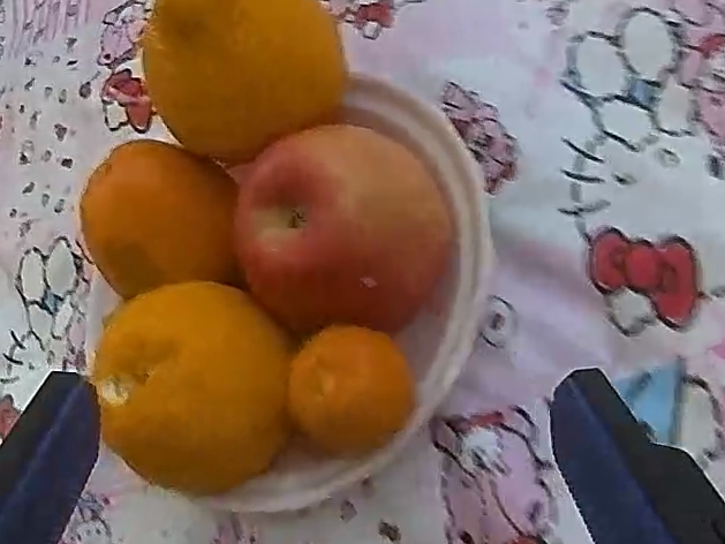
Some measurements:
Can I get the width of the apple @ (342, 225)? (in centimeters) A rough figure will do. The apple @ (342, 225): about 8 cm.
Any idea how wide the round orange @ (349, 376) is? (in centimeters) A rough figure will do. Maybe 4 cm.
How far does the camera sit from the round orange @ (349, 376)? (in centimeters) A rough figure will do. It's roughly 23 cm from the lens.
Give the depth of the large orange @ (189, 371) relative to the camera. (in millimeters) It's 235 mm away.
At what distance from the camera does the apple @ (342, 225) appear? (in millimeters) Close to 240 mm.
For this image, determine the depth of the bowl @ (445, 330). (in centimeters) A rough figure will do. That's 25 cm.
